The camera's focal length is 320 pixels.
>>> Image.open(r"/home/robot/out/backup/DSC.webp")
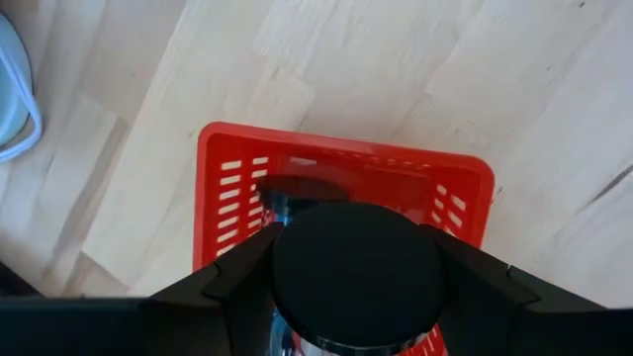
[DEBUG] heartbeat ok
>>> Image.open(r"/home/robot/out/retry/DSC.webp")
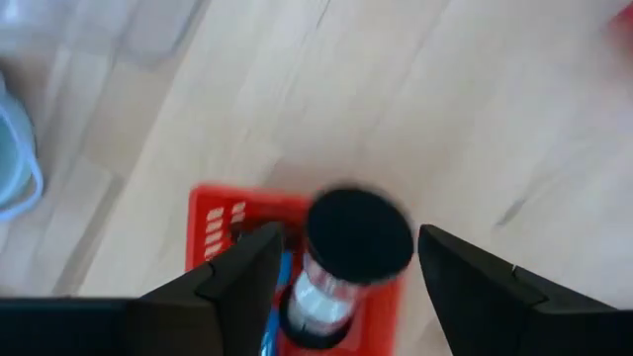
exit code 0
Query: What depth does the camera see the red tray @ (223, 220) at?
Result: Approx. 18.3 cm
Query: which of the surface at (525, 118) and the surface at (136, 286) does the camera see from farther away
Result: The surface at (136, 286)
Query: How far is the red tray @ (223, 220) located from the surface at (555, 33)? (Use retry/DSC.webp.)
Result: Approx. 22.0 cm
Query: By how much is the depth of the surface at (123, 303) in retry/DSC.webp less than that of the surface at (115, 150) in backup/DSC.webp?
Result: 17.6 cm
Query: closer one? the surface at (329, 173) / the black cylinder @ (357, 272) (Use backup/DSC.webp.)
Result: The black cylinder @ (357, 272)
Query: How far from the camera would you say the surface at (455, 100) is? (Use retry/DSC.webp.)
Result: Approx. 19.5 cm
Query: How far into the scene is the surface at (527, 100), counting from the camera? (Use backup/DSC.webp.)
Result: Approx. 15.3 cm
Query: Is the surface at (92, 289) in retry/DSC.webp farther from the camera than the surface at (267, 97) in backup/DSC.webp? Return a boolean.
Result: True
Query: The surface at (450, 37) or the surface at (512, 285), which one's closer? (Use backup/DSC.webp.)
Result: The surface at (512, 285)
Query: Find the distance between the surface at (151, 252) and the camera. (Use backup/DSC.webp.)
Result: Approx. 21.8 cm
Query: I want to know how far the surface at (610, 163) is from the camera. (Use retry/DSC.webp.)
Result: Approx. 18.4 cm
